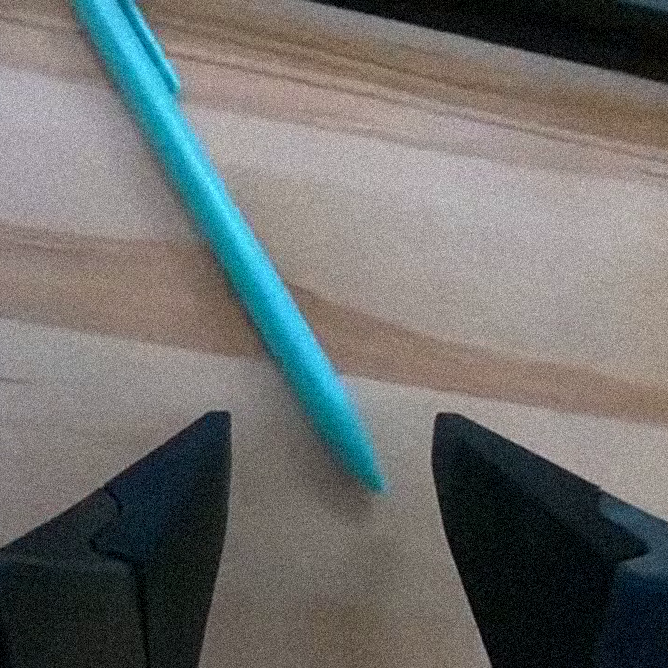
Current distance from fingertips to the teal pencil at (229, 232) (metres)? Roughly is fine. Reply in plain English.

Straight-line range from the fingertips to the teal pencil at (229, 232): 0.05 m.

